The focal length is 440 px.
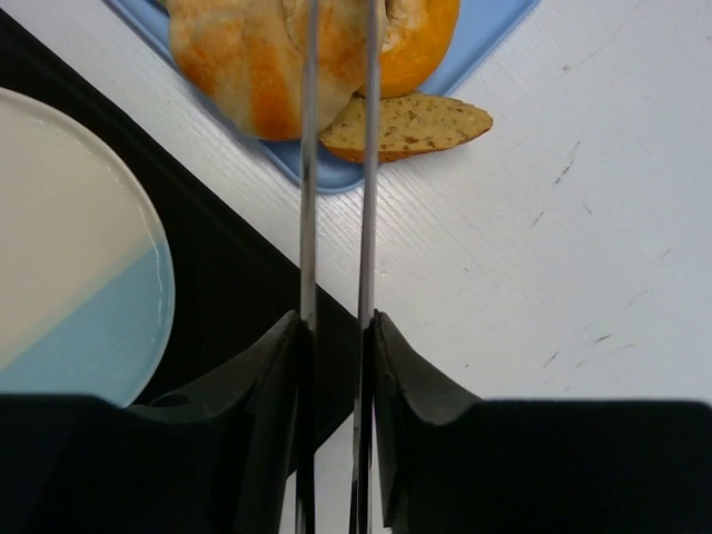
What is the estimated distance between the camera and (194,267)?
255mm

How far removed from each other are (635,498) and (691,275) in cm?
38.0

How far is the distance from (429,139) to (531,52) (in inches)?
4.38

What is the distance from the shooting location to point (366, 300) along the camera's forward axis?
0.936ft

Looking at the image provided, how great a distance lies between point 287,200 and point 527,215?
163mm

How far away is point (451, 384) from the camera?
0.087m

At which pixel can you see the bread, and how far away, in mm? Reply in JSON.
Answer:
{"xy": [250, 56], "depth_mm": 193}

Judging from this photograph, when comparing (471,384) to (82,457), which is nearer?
(82,457)

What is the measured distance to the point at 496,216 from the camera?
295 millimetres

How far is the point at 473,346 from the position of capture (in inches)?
12.05

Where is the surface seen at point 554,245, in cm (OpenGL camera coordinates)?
(13.9, 2.0, -30.5)

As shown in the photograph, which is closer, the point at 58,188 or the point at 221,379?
the point at 221,379

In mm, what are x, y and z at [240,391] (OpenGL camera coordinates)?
(-22, -22, -81)

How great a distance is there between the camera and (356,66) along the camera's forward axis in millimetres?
202

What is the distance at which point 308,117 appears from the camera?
0.711 feet

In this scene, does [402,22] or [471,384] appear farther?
[471,384]

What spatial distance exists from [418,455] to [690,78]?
0.376 m

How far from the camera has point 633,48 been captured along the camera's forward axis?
11.58 inches
